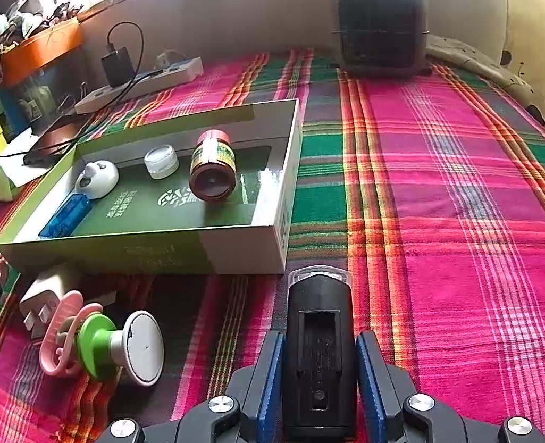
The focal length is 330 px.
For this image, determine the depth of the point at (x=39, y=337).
14.5 cm.
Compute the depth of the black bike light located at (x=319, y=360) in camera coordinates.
10.1 cm.
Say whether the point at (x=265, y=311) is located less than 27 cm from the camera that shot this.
Yes.
